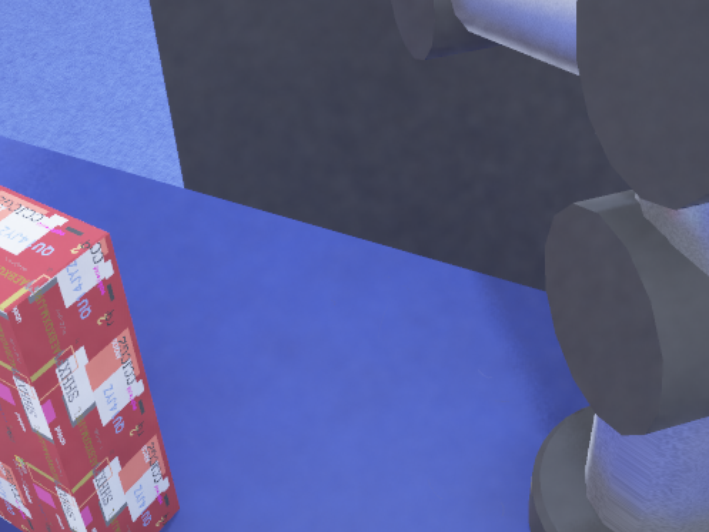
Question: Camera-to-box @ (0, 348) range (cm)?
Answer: Approximately 41.0cm.

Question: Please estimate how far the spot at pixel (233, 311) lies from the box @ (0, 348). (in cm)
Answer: Approximately 27.3cm.

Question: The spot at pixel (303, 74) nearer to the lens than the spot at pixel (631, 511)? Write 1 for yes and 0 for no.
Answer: 0

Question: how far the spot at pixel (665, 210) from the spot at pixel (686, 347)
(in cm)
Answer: Approximately 5.2cm.

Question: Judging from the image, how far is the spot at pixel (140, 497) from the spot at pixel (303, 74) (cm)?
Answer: Approximately 68.2cm.

